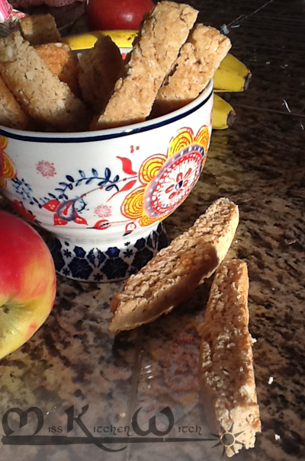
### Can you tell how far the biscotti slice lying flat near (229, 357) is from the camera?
Around 33.5 centimeters

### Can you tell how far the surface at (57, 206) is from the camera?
Around 35.1 centimeters

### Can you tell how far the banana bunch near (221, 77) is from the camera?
Around 56.2 centimeters

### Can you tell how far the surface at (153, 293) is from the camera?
Around 36.3 centimeters

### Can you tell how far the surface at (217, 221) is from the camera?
Around 41.0 centimeters

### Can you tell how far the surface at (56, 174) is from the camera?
Around 33.7 centimeters

